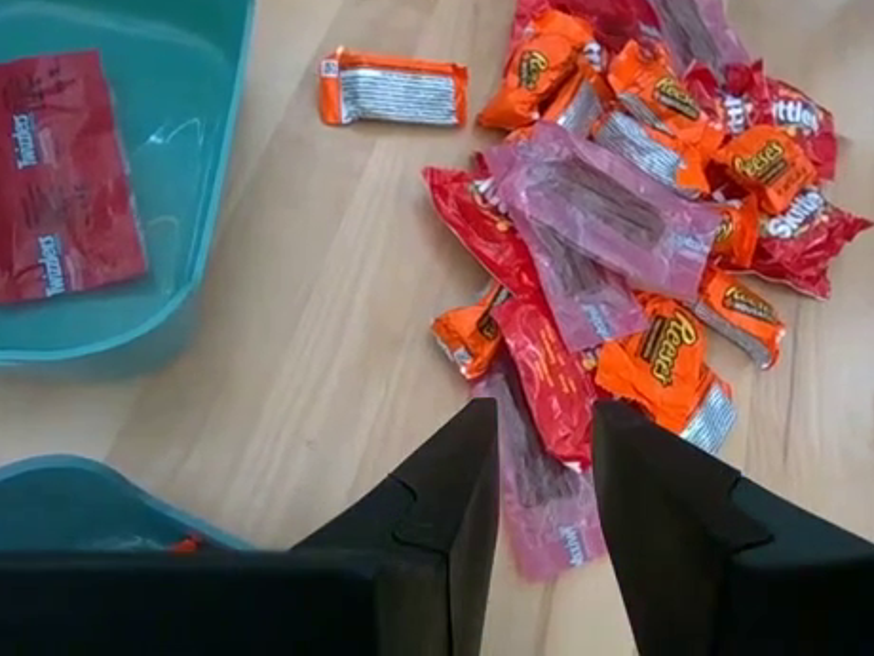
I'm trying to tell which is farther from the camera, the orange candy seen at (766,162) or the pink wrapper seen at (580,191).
The orange candy.
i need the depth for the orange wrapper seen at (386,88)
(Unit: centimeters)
31.4 centimeters.
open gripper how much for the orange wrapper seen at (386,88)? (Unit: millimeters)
31 millimeters.
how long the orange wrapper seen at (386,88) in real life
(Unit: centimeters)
7.6 centimeters.
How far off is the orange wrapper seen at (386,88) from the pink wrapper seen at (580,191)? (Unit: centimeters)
11.2 centimeters.
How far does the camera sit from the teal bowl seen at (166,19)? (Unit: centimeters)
29.6 centimeters.
